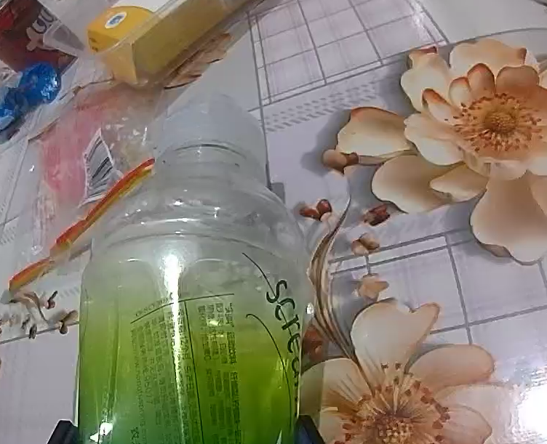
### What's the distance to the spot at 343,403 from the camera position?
0.137 m

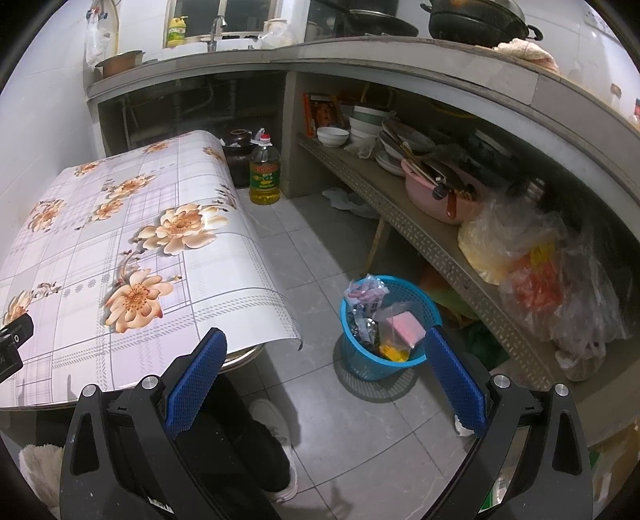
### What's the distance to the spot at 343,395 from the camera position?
0.593 m

